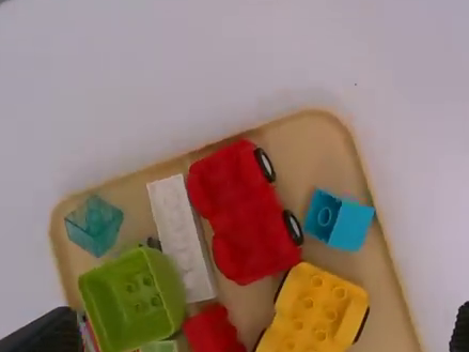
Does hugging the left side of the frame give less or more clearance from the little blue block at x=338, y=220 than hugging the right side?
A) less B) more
B) more
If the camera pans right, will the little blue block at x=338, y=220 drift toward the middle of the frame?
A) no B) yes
B) yes
